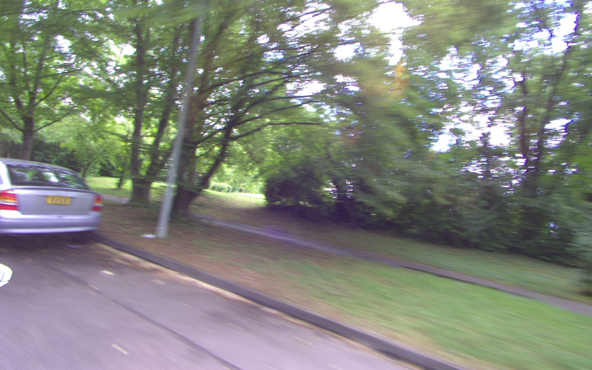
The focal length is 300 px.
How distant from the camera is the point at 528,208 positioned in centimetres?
1280

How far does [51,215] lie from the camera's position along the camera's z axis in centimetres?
506

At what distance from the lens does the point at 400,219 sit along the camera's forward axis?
14220mm

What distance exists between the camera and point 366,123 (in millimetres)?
5424

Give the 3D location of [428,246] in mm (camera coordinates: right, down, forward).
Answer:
(5316, 2079, 12368)

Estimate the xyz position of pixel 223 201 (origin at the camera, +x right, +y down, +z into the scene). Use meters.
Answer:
(-4.65, 0.52, 19.18)

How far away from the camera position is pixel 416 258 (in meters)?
10.0

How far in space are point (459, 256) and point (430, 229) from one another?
178 cm

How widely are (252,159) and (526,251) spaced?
15.7 m

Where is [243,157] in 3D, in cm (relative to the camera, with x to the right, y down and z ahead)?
(-375, -235, 2099)

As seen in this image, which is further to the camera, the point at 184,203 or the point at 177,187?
the point at 184,203

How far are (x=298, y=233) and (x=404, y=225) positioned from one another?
16.4 feet

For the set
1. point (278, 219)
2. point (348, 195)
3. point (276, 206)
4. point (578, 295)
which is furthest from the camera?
point (276, 206)

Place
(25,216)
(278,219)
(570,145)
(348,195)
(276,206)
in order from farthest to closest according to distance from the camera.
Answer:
(276,206)
(348,195)
(278,219)
(570,145)
(25,216)

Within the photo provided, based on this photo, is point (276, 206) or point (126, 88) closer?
point (126, 88)

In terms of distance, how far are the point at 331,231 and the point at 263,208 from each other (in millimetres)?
5999

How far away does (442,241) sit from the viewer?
1267 centimetres

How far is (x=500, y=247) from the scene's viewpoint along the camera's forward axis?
1232 centimetres

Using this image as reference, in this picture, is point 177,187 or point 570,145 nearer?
point 177,187

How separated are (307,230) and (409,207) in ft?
20.2

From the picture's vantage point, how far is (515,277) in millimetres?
8920

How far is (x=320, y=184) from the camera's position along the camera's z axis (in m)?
16.3

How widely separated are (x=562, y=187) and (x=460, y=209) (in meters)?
4.96
